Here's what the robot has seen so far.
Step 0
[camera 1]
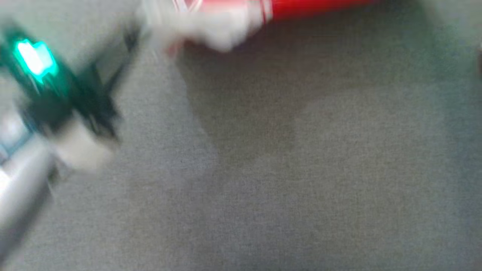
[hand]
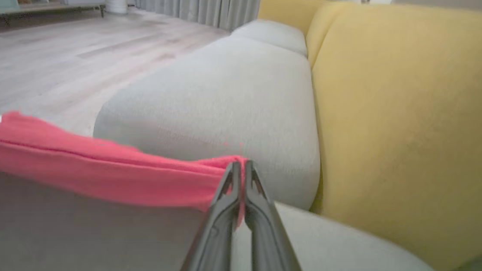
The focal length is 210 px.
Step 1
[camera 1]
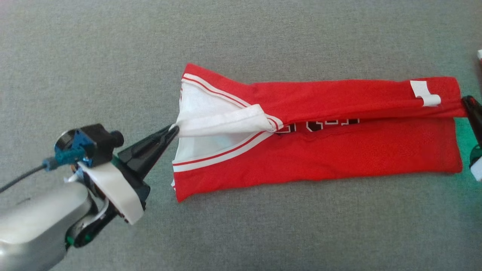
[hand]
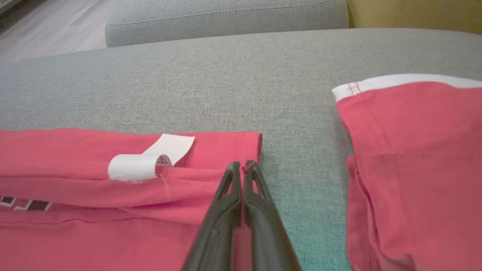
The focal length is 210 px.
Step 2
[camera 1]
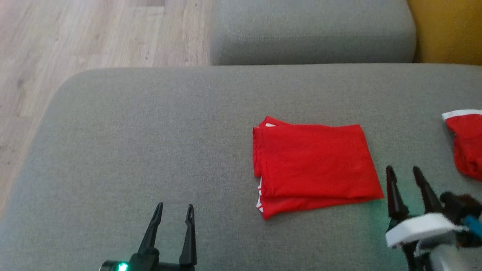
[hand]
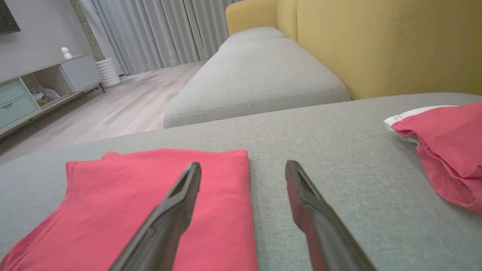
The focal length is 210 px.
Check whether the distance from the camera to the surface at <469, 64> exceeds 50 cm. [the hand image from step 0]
No
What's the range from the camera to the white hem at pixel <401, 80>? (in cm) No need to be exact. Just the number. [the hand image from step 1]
14
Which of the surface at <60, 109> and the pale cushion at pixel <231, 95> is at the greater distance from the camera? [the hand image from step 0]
surface at <60, 109>
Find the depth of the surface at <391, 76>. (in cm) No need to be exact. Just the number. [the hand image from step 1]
15
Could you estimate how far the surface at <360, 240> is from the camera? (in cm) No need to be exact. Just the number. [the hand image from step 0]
30
